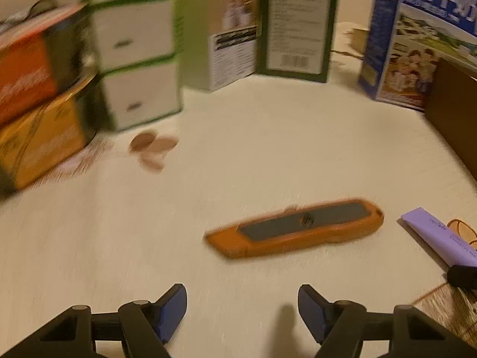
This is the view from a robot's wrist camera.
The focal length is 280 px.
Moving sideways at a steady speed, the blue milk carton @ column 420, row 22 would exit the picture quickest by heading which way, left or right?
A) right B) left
A
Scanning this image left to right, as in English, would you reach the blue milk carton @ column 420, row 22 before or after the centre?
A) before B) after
B
